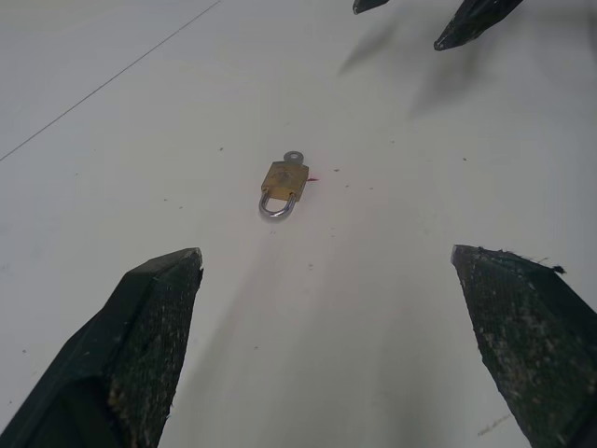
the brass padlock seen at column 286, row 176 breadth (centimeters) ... 2.4
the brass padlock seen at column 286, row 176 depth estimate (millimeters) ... 219
